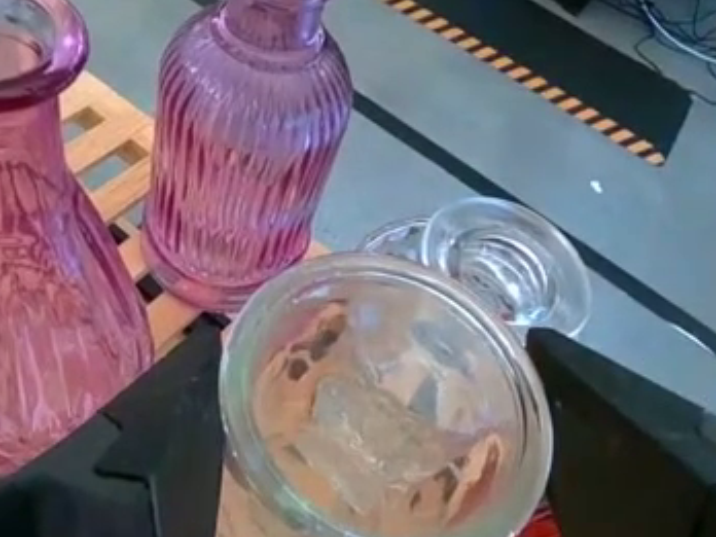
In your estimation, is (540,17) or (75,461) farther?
(540,17)

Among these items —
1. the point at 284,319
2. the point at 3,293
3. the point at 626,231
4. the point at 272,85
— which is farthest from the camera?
the point at 626,231

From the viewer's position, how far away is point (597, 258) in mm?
1897

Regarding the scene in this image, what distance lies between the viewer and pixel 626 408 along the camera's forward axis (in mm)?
78

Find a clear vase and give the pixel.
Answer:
(375,402)

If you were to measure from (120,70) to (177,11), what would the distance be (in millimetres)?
343

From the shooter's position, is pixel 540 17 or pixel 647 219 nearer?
pixel 647 219

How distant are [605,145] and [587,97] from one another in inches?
8.81

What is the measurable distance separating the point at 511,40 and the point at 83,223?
2476 millimetres

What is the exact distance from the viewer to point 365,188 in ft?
5.86

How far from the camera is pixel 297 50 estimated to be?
19.1 cm

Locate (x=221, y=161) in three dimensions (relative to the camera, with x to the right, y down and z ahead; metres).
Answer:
(-0.043, -0.033, 0.207)

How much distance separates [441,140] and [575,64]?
30.43 inches

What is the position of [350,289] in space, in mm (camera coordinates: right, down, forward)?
(-1, 3, 104)

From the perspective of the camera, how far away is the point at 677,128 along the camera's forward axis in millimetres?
2370

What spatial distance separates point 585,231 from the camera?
1941 millimetres

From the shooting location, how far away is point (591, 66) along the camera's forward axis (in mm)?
2449

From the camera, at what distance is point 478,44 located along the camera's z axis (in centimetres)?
233.7
